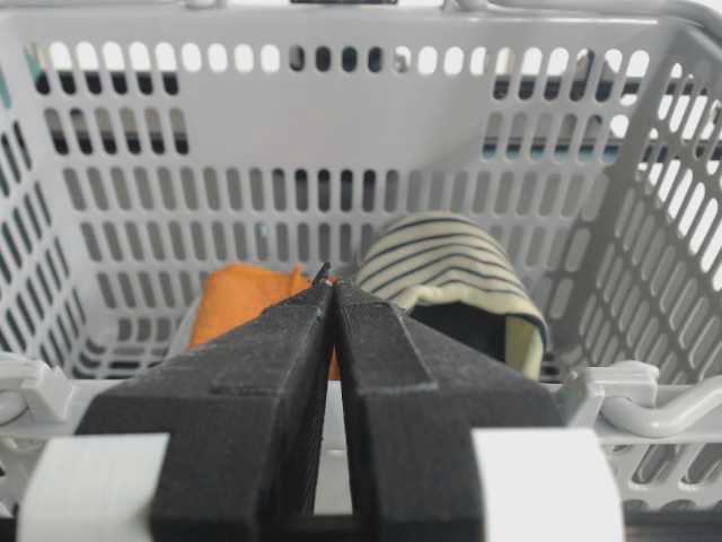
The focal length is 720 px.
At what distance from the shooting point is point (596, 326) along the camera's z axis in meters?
0.484

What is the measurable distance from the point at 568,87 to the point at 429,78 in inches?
3.15

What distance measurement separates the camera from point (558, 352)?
0.524 meters

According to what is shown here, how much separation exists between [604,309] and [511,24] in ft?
0.660

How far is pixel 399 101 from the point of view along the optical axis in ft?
1.355

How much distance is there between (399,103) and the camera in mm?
414

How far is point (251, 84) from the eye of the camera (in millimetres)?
401

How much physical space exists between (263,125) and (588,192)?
0.215m

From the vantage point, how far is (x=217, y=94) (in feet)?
1.326

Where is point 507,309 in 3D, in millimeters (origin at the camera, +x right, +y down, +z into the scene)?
(83, 23, 376)

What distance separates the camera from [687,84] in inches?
15.18

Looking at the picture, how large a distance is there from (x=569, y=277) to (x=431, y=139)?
0.521 ft

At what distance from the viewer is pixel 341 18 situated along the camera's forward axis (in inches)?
14.71

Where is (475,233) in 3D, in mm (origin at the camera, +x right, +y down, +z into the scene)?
(80, -21, 452)

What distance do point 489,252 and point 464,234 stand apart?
0.021 metres

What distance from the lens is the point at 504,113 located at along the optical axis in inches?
16.54

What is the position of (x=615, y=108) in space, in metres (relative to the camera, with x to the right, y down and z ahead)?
(0.157, -0.092, 0.421)

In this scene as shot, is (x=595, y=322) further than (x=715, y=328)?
Yes

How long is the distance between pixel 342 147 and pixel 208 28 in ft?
0.344
